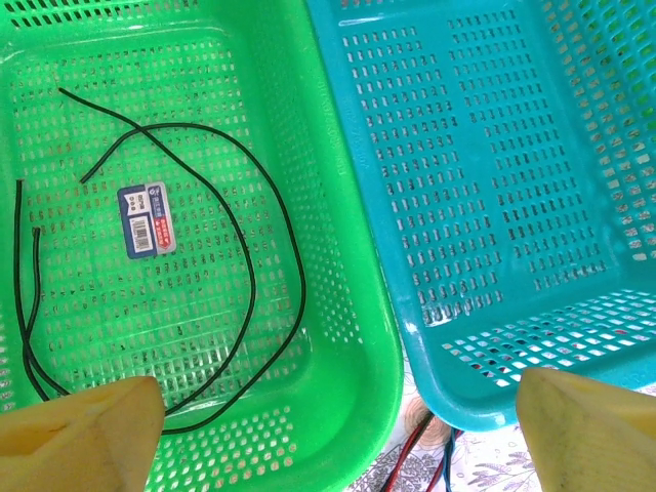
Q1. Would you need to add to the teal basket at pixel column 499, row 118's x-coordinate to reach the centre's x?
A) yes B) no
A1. B) no

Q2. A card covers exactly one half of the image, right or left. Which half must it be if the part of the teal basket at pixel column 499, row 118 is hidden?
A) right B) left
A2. A) right

